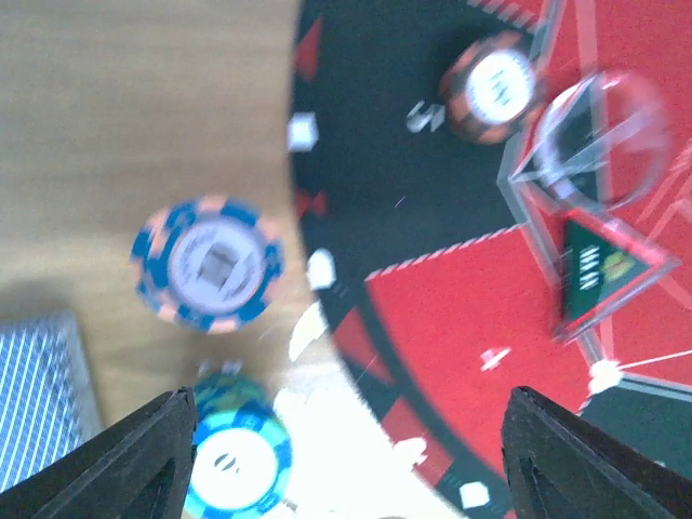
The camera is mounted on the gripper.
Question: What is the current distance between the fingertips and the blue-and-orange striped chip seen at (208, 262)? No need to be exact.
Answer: Around 0.06 meters, I'd say.

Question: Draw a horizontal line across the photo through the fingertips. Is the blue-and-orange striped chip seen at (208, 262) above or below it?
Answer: The blue-and-orange striped chip seen at (208, 262) appears above the fingertips in the photo.

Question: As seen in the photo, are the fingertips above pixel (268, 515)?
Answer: Yes.

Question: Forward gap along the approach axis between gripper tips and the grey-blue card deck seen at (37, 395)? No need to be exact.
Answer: About 0.04 meters along the axis.

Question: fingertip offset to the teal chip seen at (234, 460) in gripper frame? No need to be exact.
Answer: Roughly 0.04 meters left, 0.05 meters down and 0.03 meters forward.

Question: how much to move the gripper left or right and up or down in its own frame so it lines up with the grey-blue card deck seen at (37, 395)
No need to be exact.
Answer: To line the gripper up with the grey-blue card deck seen at (37, 395) in its own frame, it should move 0.11 meters left and 0.03 meters down.

